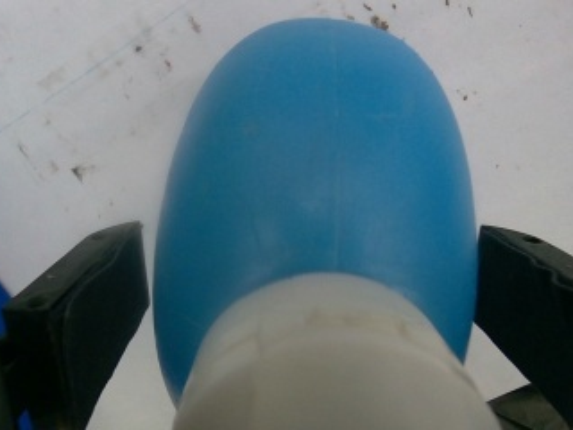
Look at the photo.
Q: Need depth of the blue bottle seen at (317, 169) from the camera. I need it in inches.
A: Looks like 3.0 inches.
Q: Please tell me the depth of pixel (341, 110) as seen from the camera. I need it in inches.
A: About 3.2 inches from the camera.
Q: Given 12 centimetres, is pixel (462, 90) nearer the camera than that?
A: No
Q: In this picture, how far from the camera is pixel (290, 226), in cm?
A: I'd say 7.3 centimetres.
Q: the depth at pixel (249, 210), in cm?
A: It's about 7.5 centimetres away.
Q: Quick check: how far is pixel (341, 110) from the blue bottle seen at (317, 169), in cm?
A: Roughly 1.5 centimetres.
